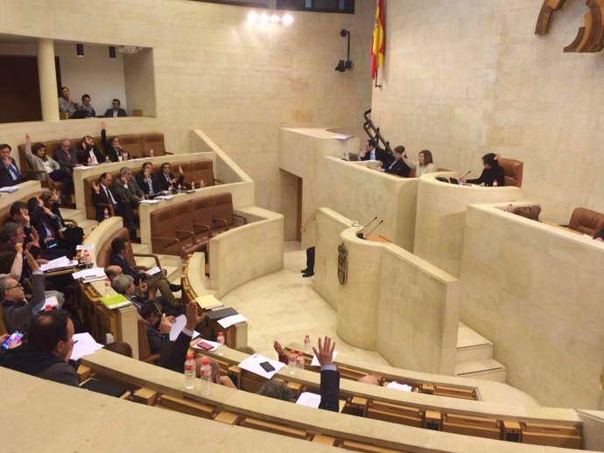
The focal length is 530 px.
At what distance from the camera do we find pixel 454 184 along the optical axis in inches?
300

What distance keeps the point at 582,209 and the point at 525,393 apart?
2.46m

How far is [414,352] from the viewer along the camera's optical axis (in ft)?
20.6

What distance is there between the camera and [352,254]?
717 cm

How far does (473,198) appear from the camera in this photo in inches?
285

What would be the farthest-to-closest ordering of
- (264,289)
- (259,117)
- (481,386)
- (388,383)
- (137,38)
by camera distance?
(259,117), (137,38), (264,289), (481,386), (388,383)

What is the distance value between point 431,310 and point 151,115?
28.3 feet

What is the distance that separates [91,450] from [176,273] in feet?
21.1

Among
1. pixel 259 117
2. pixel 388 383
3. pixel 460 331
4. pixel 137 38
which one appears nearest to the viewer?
pixel 388 383

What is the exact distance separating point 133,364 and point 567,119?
681 centimetres

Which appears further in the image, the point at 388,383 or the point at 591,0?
the point at 591,0

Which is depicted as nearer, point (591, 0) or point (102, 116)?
point (591, 0)

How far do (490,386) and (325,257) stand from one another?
3.51m

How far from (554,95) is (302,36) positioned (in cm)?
737

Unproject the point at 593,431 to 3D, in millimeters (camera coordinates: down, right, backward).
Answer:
(1165, 1658, -3004)

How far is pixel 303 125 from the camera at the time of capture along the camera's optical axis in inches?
547

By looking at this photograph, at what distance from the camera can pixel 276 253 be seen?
10109mm

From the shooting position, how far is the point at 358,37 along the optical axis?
543 inches

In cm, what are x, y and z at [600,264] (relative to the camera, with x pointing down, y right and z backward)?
(37, 288, -510)

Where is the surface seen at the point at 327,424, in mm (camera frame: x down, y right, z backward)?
(901, 117, -2404)

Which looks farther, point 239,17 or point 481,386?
point 239,17

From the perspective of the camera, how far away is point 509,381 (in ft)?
20.9

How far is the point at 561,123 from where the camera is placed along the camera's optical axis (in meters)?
7.50
